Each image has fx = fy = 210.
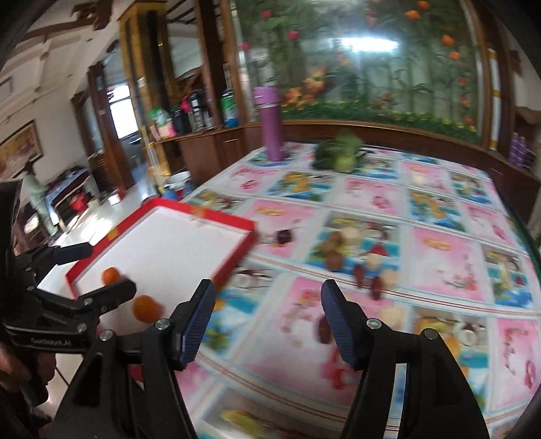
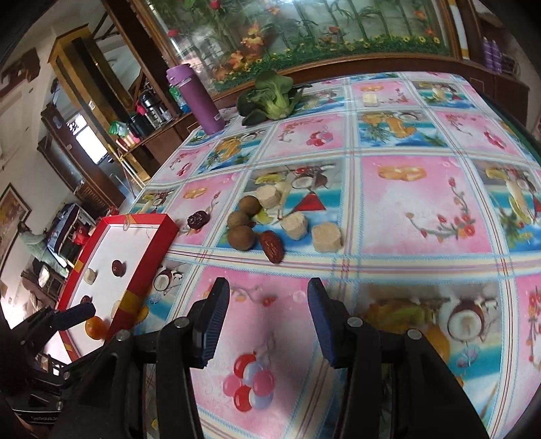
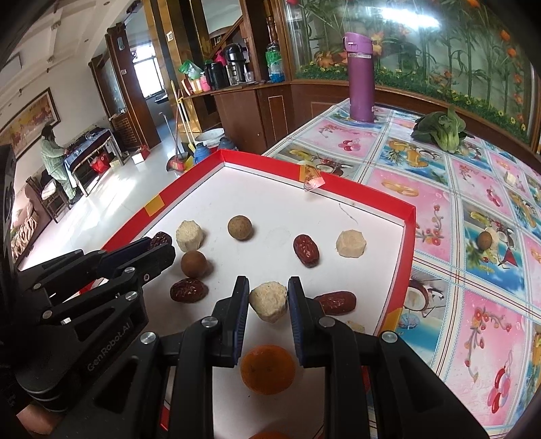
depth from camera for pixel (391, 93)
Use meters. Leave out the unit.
0.841
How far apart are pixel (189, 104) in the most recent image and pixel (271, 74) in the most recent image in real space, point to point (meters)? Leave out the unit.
0.921
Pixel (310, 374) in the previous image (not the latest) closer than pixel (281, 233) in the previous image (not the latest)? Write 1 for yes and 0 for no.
1
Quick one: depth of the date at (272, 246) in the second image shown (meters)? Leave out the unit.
0.169
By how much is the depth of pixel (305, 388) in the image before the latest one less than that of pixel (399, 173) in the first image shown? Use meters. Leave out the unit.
0.327
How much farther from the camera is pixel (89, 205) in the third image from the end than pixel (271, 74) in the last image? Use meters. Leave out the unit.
1.686
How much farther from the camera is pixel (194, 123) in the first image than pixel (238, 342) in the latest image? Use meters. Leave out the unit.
1.532
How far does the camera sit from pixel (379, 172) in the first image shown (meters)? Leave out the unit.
0.444
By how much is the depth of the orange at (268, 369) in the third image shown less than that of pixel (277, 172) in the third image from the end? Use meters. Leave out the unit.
0.410
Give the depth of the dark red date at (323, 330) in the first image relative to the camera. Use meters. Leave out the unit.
0.183
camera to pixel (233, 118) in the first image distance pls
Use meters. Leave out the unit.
1.402
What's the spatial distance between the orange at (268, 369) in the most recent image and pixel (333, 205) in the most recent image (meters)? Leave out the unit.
0.174
